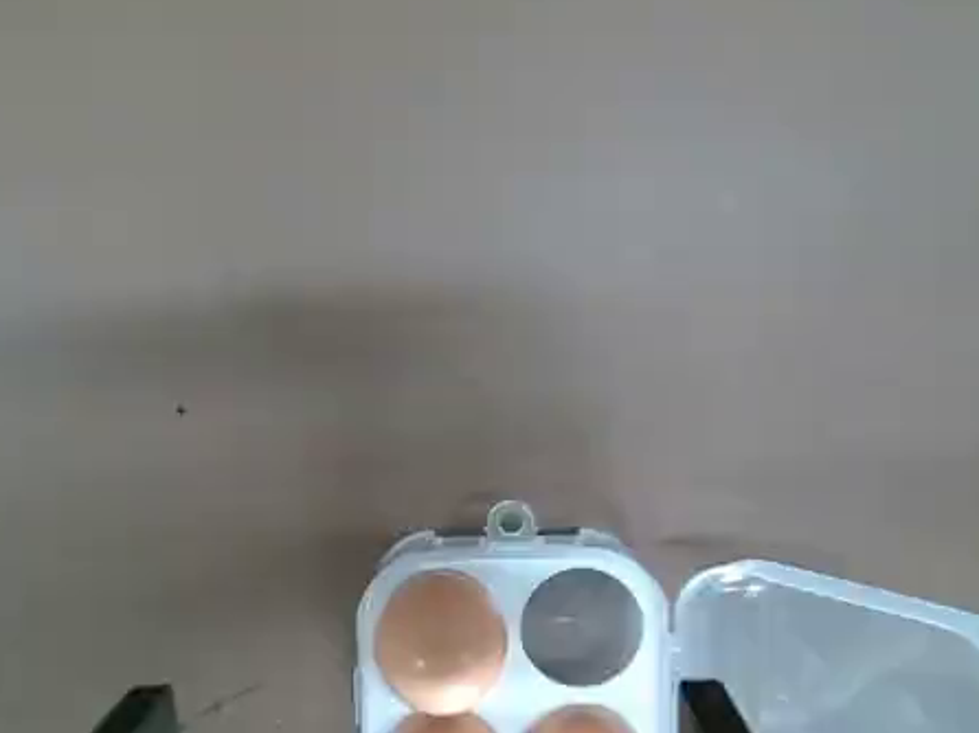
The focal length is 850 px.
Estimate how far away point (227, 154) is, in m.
0.29
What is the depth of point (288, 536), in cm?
30.5
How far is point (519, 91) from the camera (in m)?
0.29
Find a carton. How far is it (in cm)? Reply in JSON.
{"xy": [514, 690], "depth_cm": 28.4}
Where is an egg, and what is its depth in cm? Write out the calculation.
Pixel: (442, 641)
Edge pixels: (440, 571), (440, 714)
Span in the image = 714 - 571 = 143 px
Physical span ≈ 4.3 cm
Depth = focal length · physical span / span in the image = 850 · 4.3 / 143 = 25.6 cm
